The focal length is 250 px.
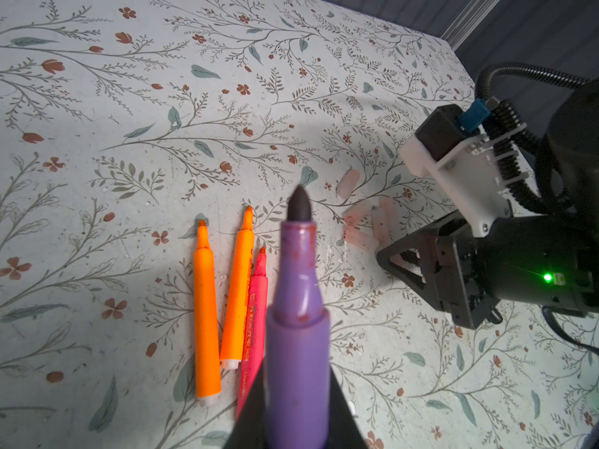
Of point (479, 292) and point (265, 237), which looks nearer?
point (479, 292)

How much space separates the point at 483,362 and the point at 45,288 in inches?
15.36

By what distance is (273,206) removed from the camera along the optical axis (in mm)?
245

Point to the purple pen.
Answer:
[297,311]

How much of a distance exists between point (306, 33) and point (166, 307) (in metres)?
0.416

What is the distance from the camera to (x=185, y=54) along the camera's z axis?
276 millimetres

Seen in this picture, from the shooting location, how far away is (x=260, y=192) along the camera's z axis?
0.246 metres

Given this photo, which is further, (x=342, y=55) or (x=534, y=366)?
(x=342, y=55)

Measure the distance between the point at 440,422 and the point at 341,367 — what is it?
0.105 metres

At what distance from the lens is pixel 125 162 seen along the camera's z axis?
20.4cm

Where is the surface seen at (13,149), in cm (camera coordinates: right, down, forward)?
(-20.6, -5.1, 17.5)

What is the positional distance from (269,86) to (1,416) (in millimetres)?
335

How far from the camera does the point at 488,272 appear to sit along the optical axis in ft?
0.571

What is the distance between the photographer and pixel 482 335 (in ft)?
0.953

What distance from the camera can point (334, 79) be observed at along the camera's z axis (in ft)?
1.233

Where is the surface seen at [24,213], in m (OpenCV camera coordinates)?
(-0.184, -0.007, 0.163)

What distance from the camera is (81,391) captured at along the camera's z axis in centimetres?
14.3

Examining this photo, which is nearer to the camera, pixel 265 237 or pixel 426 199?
pixel 265 237
